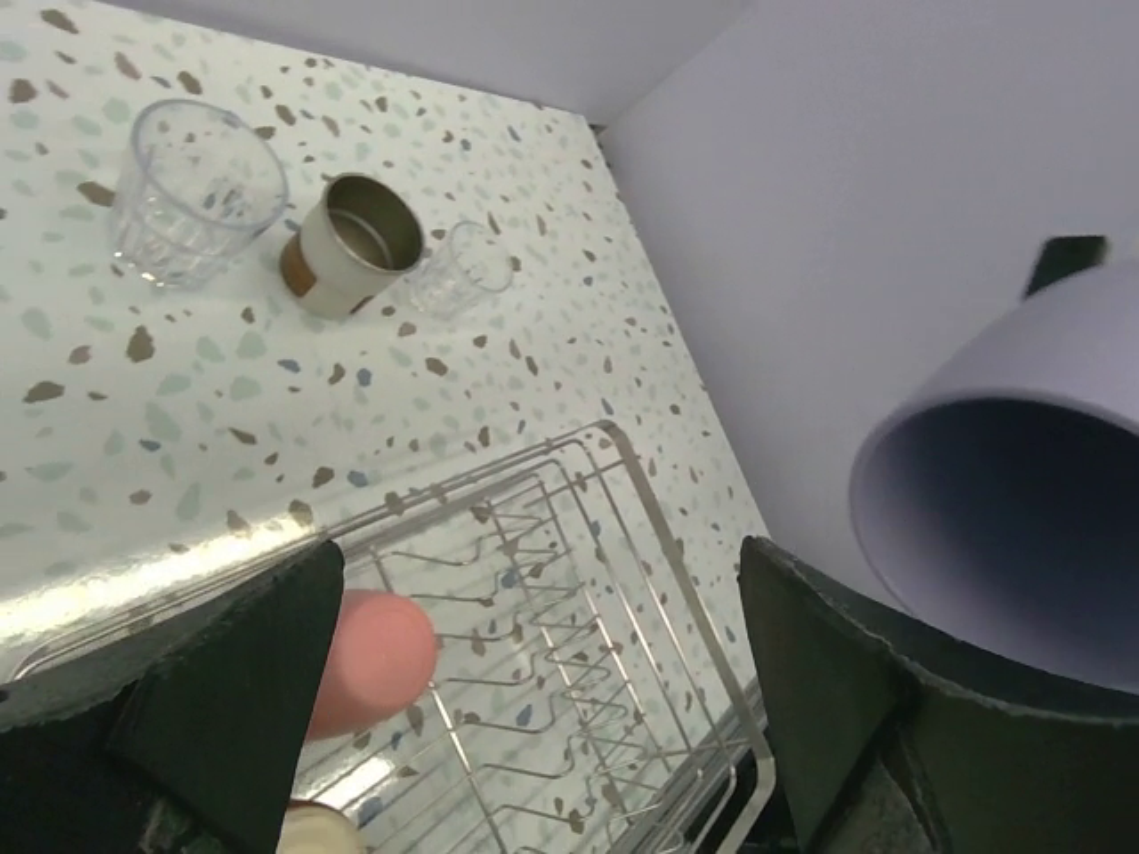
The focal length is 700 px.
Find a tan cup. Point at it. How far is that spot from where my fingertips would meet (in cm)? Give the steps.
Where the fingertips would meet: pixel (542, 547), depth ≈ 14.8 cm
Tan cup: pixel (339, 280), depth ≈ 47.0 cm
Ahead = object depth − fingertip depth = 47.0 − 14.8 = 32.2 cm
Right of the fingertips ≈ -15.6 cm
Down from the fingertips ≈ -12.8 cm
Total distance = √(ahead² + right² + down²) = √(32.2² + (-15.6)² + (-12.8)²) = 38.0 cm
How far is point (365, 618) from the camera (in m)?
0.312
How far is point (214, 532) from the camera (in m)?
0.408
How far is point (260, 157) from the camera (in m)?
0.422
